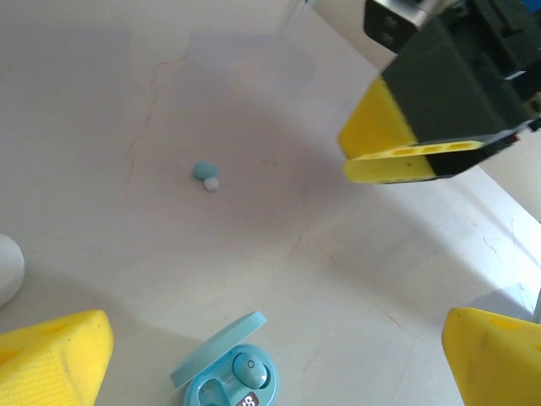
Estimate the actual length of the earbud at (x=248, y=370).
~2.2 cm.
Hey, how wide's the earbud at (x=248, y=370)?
~1.5 cm.
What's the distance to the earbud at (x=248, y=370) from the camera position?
~19.0 cm.
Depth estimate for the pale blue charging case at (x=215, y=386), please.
~18.3 cm.
